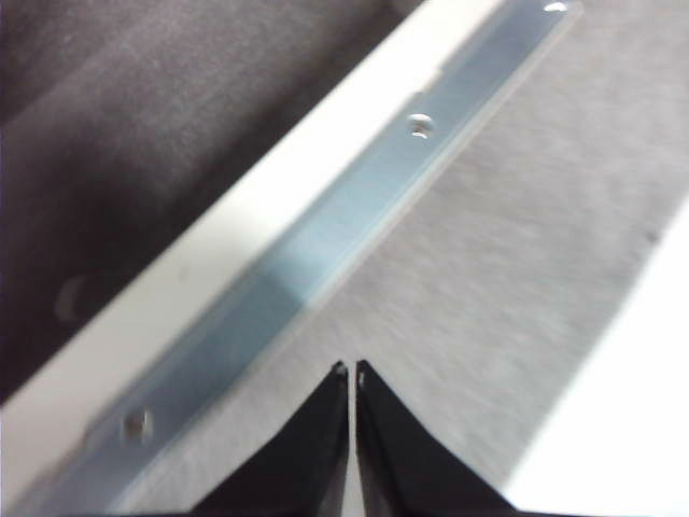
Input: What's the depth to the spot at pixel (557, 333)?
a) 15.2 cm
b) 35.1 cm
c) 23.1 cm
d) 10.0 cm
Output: c)
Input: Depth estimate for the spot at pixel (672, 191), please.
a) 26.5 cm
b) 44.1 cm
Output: a)
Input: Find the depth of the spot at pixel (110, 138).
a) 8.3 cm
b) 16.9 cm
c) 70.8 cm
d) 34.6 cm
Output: b)
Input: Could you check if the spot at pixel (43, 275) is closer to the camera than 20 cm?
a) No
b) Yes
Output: b)
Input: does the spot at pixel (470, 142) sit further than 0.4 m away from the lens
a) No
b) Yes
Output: a)
